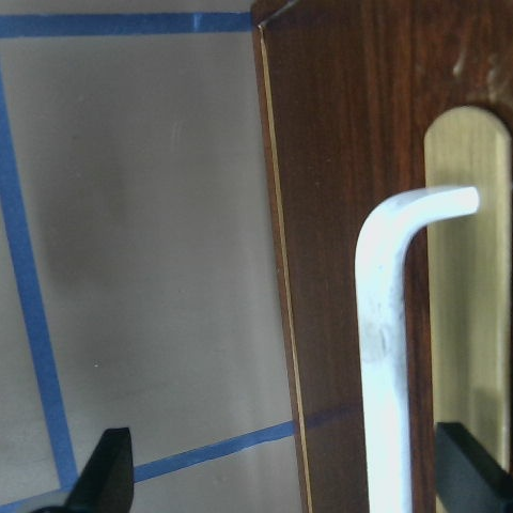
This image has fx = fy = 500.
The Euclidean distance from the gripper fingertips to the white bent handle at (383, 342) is 5.2 cm.
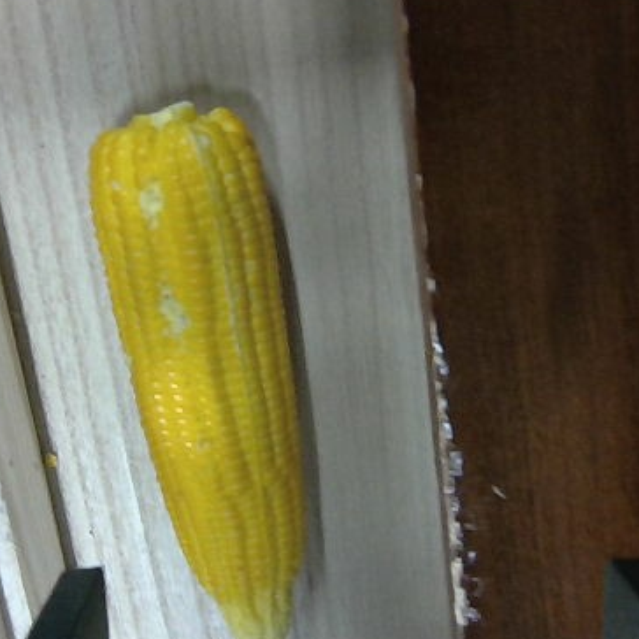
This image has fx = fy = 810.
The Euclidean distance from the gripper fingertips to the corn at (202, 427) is 8.5 cm.
